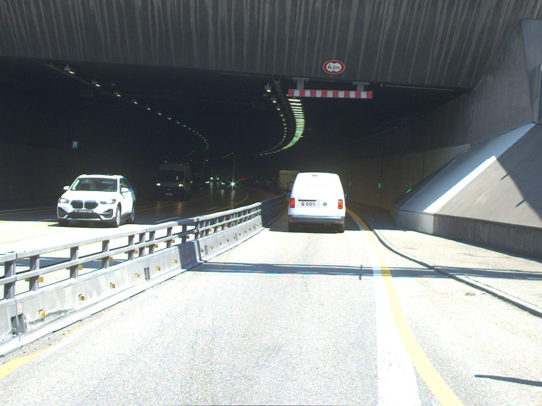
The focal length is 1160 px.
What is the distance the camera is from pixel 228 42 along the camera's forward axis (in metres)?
39.3

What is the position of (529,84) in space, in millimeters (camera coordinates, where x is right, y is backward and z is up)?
(8318, -37434, 3788)

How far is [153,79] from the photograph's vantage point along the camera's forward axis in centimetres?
4557

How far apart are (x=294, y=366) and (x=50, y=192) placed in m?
59.9

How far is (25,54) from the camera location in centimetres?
4054

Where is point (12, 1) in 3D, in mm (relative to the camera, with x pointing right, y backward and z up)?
(-8546, -38221, 6617)

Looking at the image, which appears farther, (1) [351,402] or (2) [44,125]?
(2) [44,125]

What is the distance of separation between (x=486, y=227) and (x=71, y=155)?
46.2 m

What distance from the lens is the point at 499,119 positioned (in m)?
39.4

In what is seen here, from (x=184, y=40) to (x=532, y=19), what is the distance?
1152 cm

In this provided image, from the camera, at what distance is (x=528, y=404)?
854cm

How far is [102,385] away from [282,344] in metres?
2.89

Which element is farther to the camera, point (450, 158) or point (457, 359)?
point (450, 158)

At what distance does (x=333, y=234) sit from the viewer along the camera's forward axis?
35.3 m

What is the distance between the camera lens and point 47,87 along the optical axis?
53.0 meters

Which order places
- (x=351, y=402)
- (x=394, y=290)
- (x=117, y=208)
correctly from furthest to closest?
(x=117, y=208) > (x=394, y=290) > (x=351, y=402)

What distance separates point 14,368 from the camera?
9.39 meters

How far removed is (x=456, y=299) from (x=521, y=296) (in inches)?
38.9

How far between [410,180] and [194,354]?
167 feet

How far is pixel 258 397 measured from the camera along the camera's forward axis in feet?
27.9

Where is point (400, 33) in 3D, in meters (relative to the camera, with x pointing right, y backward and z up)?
(4.29, -38.38, 5.57)

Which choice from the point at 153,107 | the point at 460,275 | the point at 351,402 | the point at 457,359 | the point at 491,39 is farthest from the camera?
the point at 153,107

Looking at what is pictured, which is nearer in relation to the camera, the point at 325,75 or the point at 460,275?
the point at 460,275
